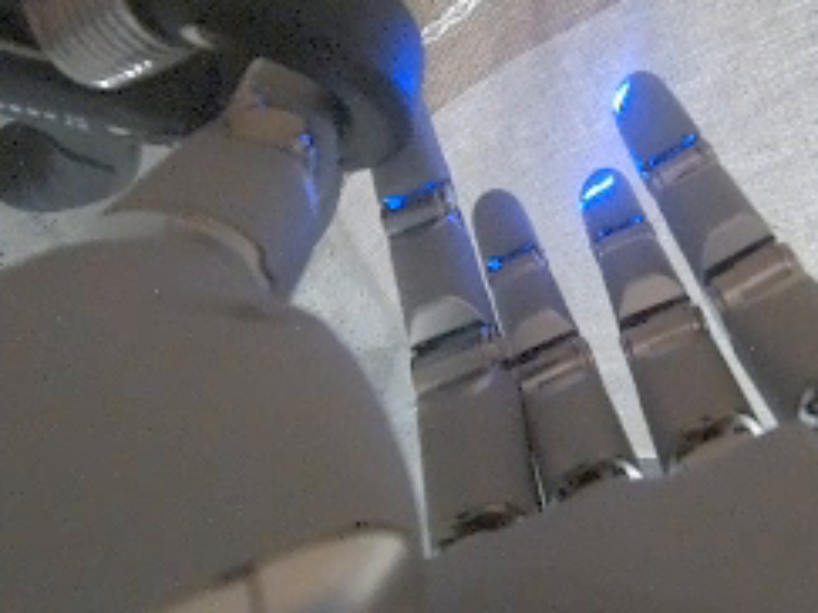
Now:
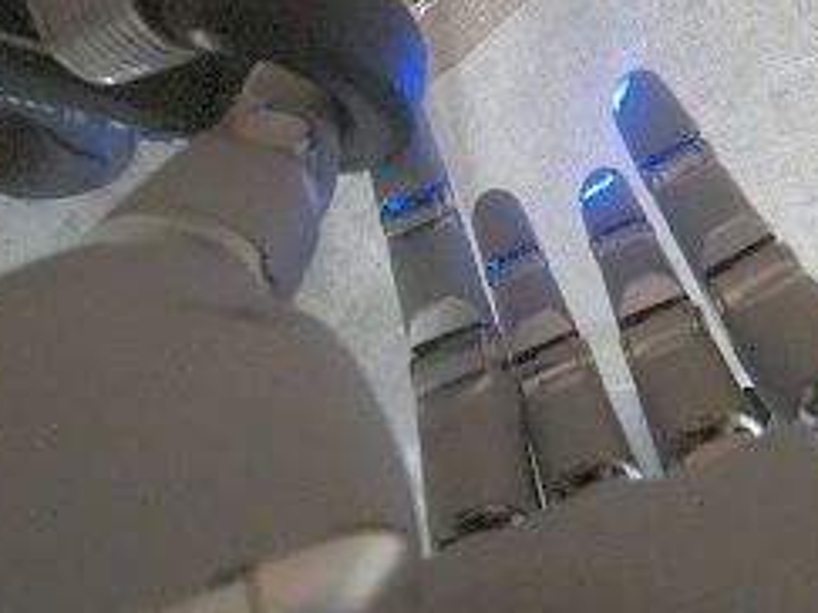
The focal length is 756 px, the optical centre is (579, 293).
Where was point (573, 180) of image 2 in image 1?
hidden
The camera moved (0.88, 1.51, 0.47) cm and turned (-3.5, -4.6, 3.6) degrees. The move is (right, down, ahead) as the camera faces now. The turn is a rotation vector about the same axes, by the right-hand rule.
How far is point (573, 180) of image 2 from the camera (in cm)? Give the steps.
Same point in image 1: hidden, so can't triangulate
Depth by eye ≈ 71.9 cm
